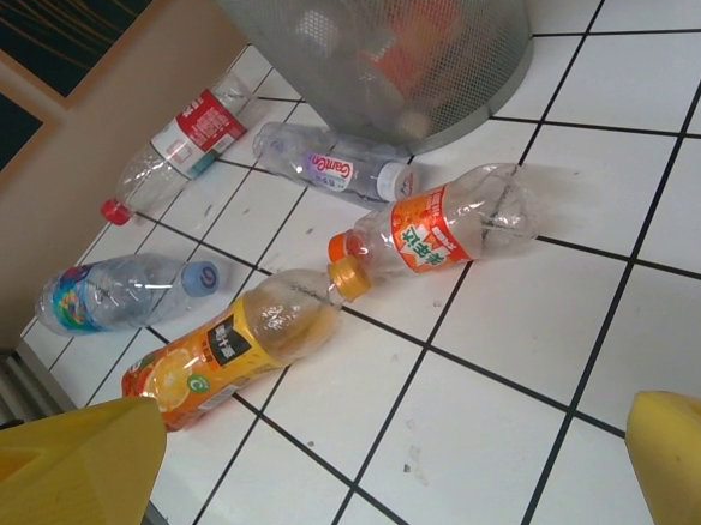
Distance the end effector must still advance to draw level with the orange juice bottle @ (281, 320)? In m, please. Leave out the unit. 0.201
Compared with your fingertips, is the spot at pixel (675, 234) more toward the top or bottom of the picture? top
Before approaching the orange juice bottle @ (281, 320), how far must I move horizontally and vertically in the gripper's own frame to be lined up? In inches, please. 2.9 left; 4.7 down
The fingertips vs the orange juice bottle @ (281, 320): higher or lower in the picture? lower
